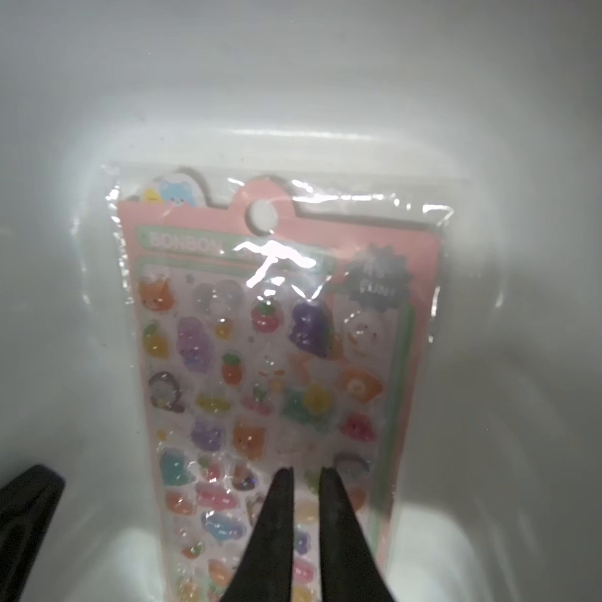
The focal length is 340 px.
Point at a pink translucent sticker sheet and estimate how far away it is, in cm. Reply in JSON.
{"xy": [285, 321], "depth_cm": 9.6}
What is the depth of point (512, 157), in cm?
6.6
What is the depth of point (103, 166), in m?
0.084
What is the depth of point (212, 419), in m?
0.115
